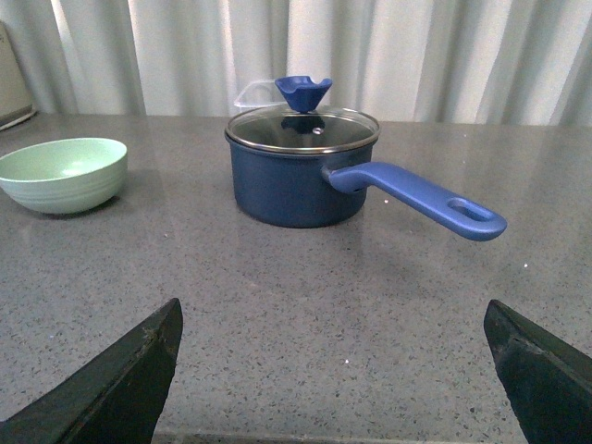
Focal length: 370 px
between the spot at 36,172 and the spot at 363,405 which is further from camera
spot at 36,172
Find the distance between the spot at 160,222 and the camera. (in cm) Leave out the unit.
40.4
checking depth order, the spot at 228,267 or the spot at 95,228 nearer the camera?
spot at 228,267
